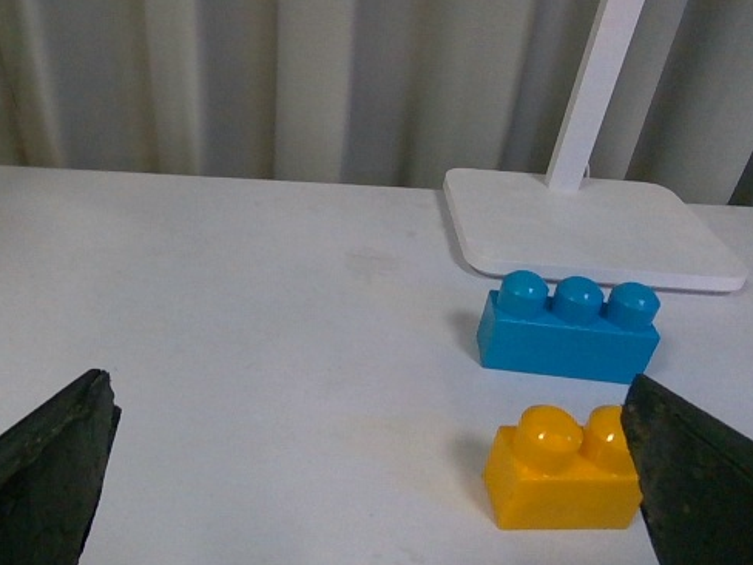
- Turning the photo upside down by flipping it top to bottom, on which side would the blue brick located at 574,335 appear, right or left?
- right
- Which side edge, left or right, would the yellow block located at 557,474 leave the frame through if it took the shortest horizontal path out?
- right
